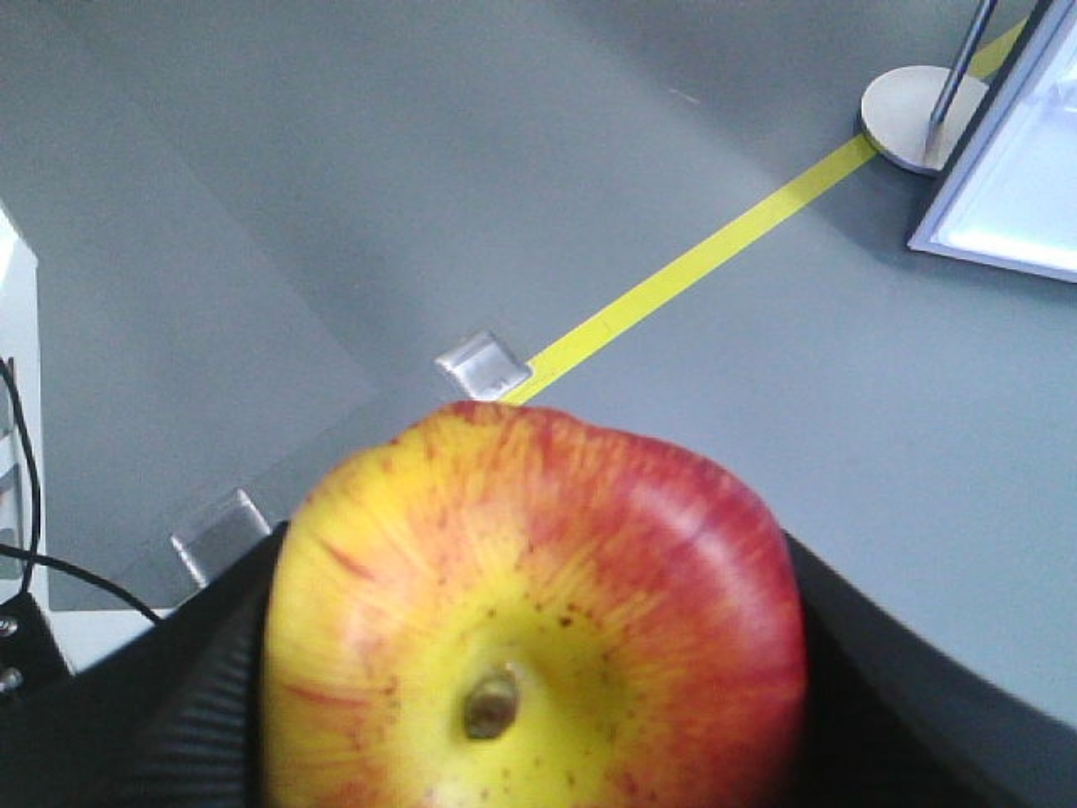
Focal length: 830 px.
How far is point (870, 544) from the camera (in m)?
1.146
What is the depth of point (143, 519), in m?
1.166
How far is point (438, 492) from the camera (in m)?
0.095
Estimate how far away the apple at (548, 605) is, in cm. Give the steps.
Actual size ≈ 5.9 cm
Edge pixels: (270, 605), (798, 605)
Apparent size = 798 - 270 = 528 px
Depth = focal length * actual size / apparent size = 830 * 5.9 / 528 = 9.3 cm
